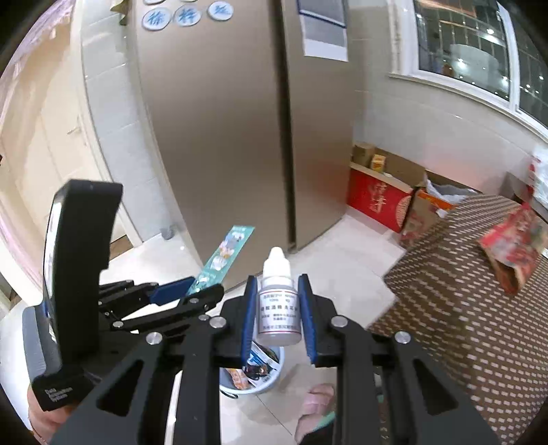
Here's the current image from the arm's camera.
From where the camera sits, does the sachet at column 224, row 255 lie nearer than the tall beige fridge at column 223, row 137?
Yes
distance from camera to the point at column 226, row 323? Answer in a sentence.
The z-distance from the camera to the point at column 226, row 323 is 72 mm.
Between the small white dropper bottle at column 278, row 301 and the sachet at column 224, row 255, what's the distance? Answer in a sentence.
The distance separating the small white dropper bottle at column 278, row 301 and the sachet at column 224, row 255 is roughly 140 mm.
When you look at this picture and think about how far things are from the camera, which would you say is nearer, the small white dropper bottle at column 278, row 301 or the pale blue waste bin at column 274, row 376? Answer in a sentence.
Weighing the small white dropper bottle at column 278, row 301 against the pale blue waste bin at column 274, row 376 for camera distance, the nearer is the small white dropper bottle.
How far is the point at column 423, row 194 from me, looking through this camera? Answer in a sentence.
From the lens, the point at column 423, row 194 is about 880 mm away.
